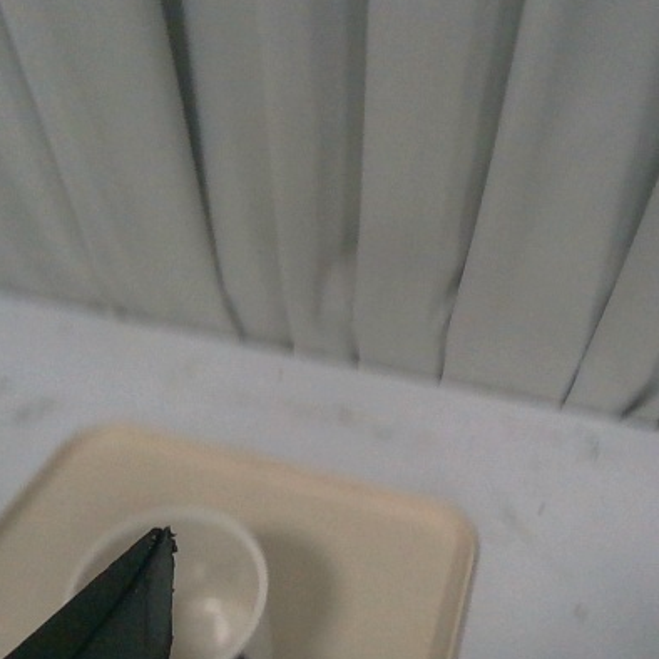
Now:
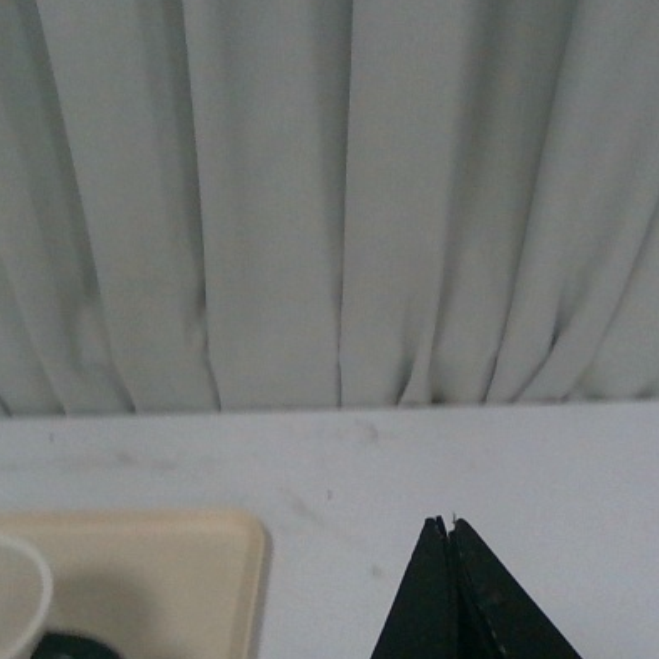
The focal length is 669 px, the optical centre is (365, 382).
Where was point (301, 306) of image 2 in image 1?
[558, 309]
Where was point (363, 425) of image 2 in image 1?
[585, 434]
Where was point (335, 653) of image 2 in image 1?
out of view
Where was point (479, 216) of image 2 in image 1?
out of view
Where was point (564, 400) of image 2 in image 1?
out of view
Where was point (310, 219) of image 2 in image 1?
[598, 228]
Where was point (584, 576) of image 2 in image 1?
out of view
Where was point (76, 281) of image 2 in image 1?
[337, 241]
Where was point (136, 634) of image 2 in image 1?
[344, 612]
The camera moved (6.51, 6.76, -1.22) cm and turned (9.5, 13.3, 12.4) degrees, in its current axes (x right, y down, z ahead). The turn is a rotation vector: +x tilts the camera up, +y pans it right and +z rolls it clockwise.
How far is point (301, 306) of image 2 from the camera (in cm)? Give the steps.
Match in image 1: (558, 309)
Lens distortion: small
Without the rotation = (558, 309) rotated by (-9.5, -13.3, -12.4) degrees = (390, 399)
Disparity in y = 399 − 306 = 93 px
Pixels from centre = 399 − 382 = 17 px
Depth = (focal length × move down − pixels from centre × move ahead) ÷ disparity = (669 × 6.76 − 17 × (-1.22)) ÷ 93 = (4522.44 − (-20.74)) ÷ 93 = 4543.18 ÷ 93 = 48.9 cm
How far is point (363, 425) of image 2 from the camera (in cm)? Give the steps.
Match in image 1: (585, 434)
Lens distortion: small
Without the rotation = (585, 434) rotated by (-9.5, -13.3, -12.4) degrees = (444, 511)
Disparity in y = 511 − 425 = 86 px
Pixels from centre = 511 − 382 = 129 px
Depth = (focal length × move down − pixels from centre × move ahead) ÷ disparity = (669 × 6.76 − 129 × (-1.22)) ÷ 86 = (4522.44 − (-157.38)) ÷ 86 = 4679.82 ÷ 86 = 54.4 cm
